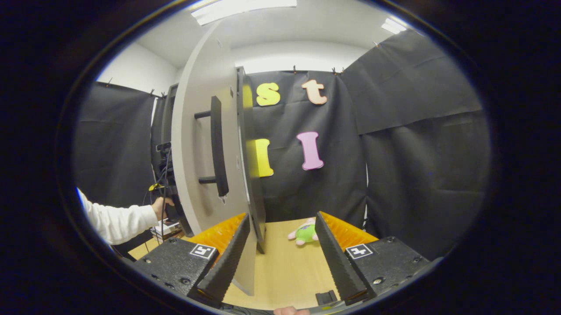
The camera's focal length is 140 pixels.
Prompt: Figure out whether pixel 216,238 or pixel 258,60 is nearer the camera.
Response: Pixel 216,238

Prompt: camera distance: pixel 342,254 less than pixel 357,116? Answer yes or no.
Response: Yes

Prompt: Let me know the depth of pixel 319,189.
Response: 935 millimeters

